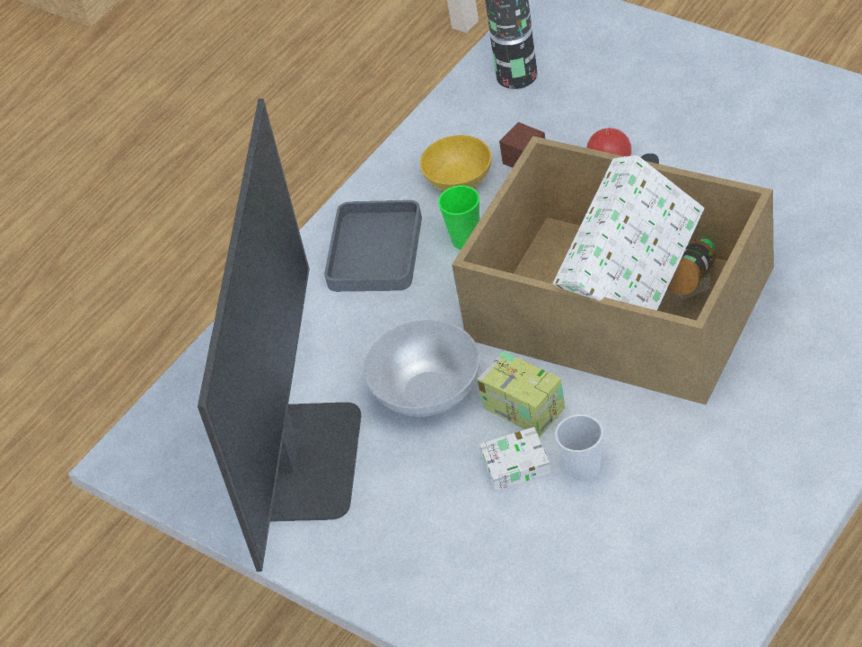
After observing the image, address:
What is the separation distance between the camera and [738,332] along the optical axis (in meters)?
2.92

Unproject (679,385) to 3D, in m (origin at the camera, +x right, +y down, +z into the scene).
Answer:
(0.370, 0.093, 2.847)

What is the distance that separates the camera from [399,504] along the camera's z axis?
2.81 metres

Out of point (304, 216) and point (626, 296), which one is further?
point (304, 216)

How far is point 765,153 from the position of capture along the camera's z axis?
10.488 ft

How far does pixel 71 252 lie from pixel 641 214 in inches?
68.41

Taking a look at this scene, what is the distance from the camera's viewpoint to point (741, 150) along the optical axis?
10.529 feet

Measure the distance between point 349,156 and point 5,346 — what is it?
86.2cm

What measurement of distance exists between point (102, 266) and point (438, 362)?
1381mm

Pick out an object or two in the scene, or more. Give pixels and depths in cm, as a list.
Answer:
- box (521, 393): 282.6 cm
- can (514, 61): 334.3 cm

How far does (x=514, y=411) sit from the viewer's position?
285.2cm

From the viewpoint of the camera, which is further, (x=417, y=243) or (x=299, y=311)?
(x=417, y=243)

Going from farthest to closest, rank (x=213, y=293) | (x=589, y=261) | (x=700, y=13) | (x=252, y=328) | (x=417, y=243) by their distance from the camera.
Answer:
(x=700, y=13)
(x=213, y=293)
(x=417, y=243)
(x=589, y=261)
(x=252, y=328)

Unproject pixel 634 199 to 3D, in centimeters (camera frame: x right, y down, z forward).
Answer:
(30.1, -18.2, 282.6)

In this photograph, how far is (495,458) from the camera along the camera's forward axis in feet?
9.20

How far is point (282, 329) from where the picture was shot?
2783 millimetres

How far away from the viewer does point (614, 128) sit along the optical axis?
3291mm

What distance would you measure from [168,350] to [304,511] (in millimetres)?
1204
